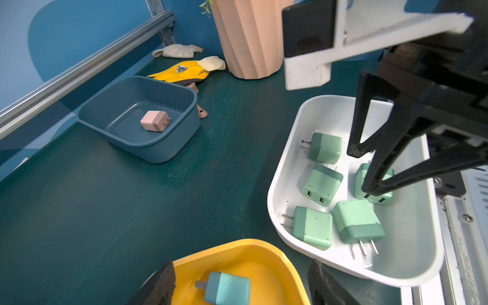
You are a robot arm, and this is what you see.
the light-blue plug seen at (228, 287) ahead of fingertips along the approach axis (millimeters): 36
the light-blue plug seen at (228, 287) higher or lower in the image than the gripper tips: lower
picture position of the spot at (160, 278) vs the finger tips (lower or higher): lower
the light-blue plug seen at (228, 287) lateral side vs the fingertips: left
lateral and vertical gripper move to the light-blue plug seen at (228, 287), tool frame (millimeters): left by 13; down by 93
